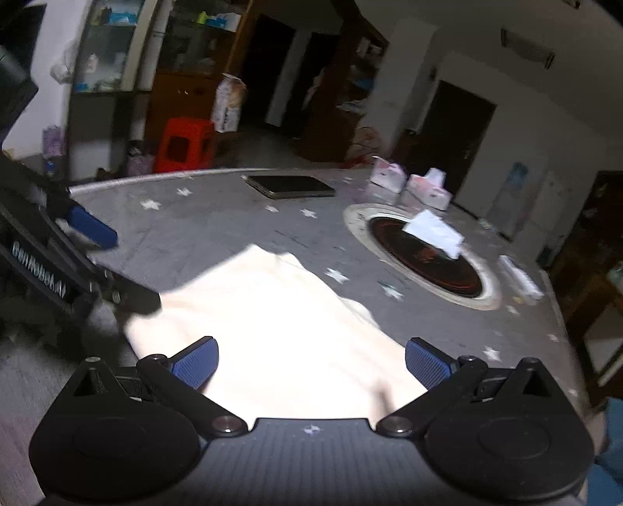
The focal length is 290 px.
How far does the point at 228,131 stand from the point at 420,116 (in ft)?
11.242

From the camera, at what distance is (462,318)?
31.4 cm

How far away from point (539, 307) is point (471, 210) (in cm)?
428.7

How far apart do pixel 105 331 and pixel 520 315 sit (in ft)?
1.752

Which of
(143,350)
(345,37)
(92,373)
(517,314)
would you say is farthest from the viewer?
(345,37)

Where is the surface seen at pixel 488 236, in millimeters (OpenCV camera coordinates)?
(534, -98, 750)

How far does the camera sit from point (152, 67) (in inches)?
50.27

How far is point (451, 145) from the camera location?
12.864 ft

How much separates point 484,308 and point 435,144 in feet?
14.992

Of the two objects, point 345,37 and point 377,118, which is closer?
point 345,37

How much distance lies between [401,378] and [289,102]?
15.968ft

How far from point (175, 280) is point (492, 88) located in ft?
16.500

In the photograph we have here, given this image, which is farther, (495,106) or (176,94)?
(495,106)

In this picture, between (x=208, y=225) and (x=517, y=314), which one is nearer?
(x=208, y=225)

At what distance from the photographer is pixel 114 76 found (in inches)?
39.17

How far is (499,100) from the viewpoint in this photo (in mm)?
3195

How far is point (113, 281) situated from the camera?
0.407 feet

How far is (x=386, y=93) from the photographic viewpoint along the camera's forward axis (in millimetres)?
3473

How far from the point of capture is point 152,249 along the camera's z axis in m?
0.237

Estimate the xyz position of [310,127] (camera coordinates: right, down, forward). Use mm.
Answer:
(-4, -1882, 3514)

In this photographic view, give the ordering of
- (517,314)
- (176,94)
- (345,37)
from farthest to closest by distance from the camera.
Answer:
(345,37) → (176,94) → (517,314)

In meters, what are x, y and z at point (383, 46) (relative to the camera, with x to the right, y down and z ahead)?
(1.022, -3.155, 3.110)

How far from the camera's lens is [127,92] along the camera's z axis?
3.614 ft
